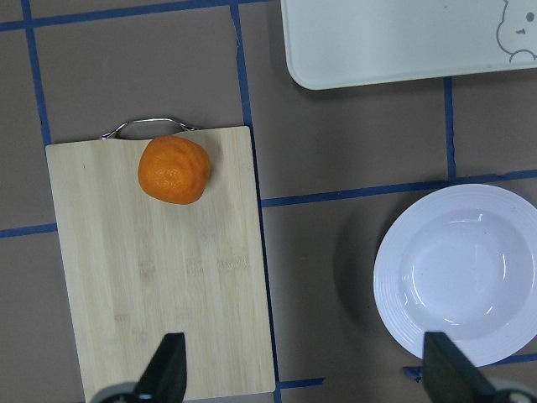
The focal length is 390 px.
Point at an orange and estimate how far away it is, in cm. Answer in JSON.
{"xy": [174, 168], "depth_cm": 39.1}
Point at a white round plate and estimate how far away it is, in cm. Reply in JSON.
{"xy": [456, 260], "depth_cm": 48.0}
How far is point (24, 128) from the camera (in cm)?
46.3
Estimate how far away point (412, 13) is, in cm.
44.9
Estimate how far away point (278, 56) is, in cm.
45.7
